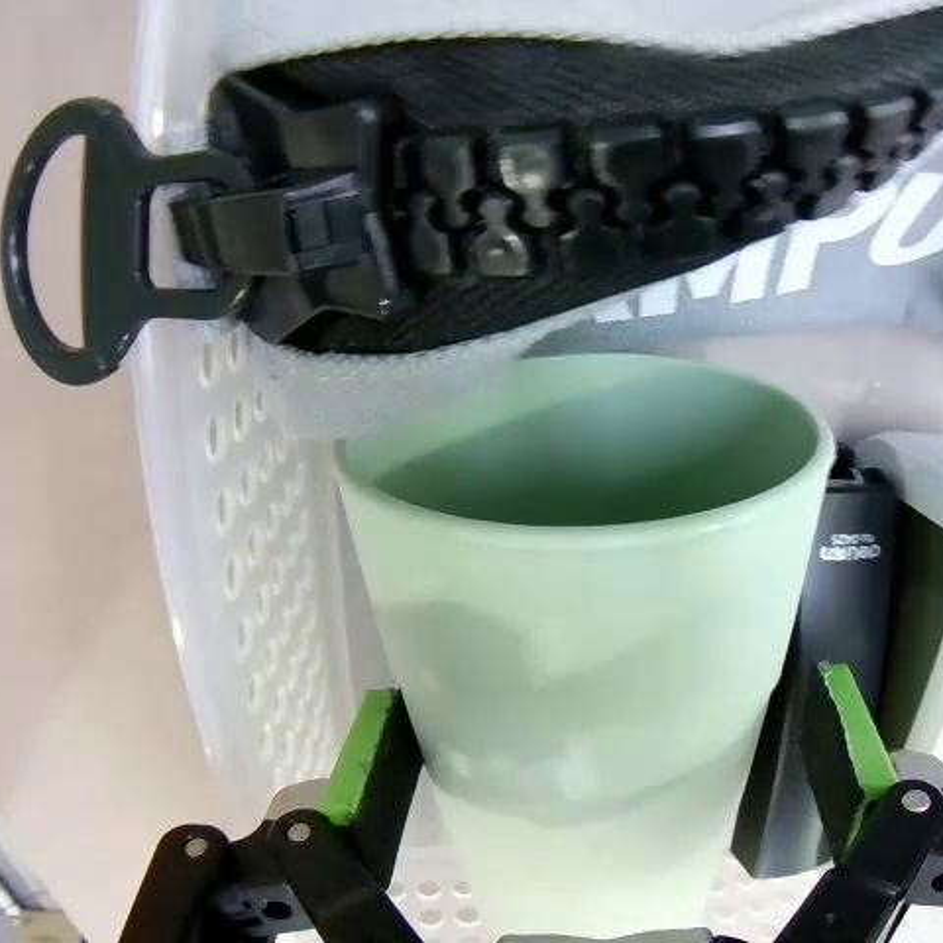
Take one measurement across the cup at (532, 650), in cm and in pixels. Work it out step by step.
True size ≈ 6.4 cm
Edge pixels: (390, 664), (789, 627)
Apparent size = √((789 - 390)² + (664 - 627)²) = 401 px
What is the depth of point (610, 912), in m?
0.124
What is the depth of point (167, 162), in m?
0.075
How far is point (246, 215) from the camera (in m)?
0.069
